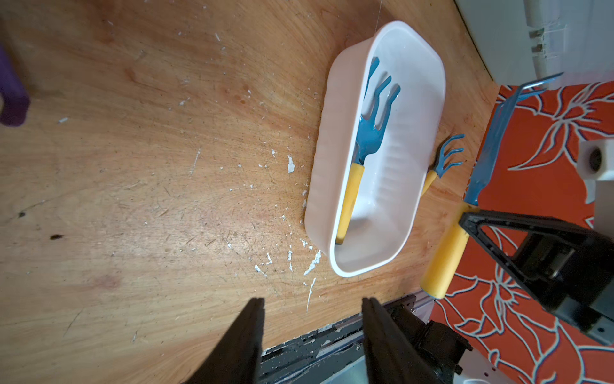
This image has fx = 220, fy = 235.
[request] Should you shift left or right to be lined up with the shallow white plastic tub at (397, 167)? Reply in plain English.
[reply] The answer is right.
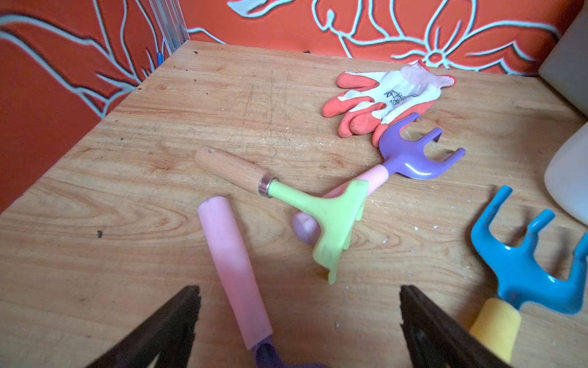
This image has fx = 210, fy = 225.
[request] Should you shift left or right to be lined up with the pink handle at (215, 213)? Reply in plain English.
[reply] The answer is left.
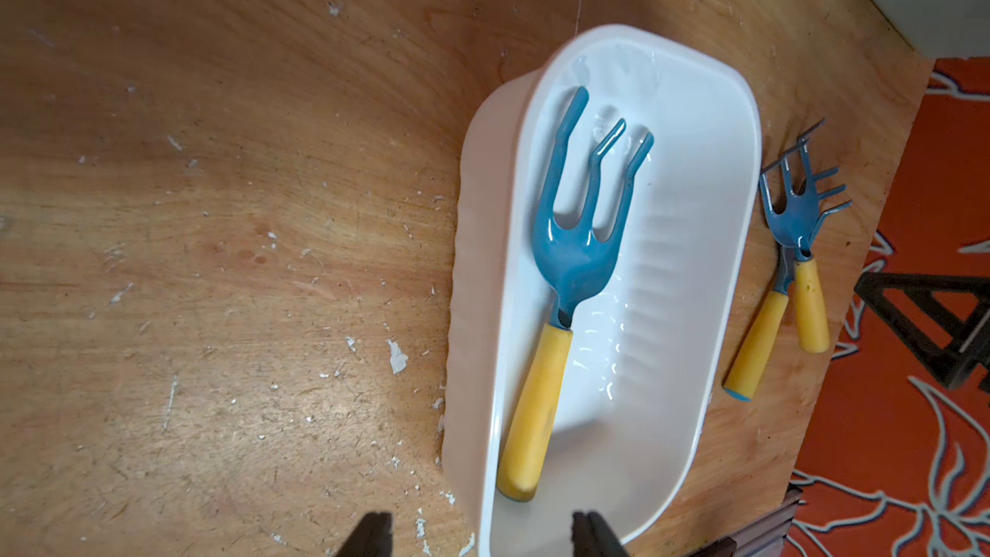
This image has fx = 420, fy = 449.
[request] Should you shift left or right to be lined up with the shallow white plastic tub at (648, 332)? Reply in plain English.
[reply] The answer is right.
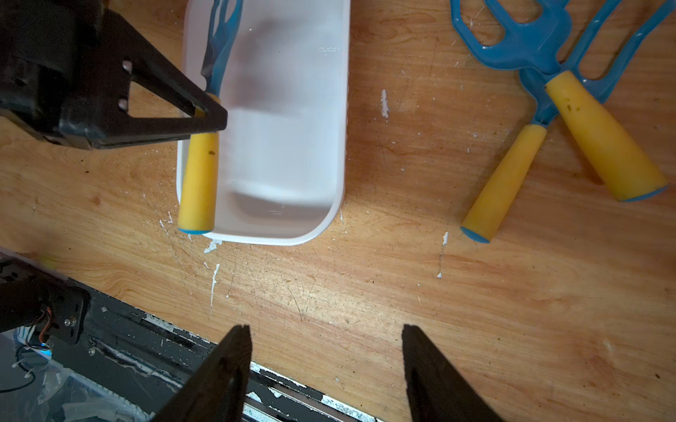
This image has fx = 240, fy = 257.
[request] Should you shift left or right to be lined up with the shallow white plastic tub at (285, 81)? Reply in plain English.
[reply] The answer is left.
